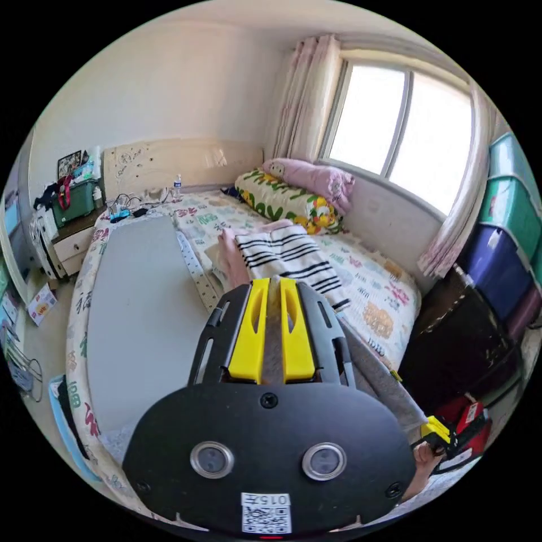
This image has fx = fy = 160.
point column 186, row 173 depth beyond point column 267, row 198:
0.23 m.
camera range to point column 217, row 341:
0.07 m.
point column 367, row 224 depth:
1.29 m.
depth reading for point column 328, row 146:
1.37 m.
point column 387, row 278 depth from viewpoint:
0.94 m.
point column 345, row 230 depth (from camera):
1.43 m.
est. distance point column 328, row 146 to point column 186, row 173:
1.66 m.
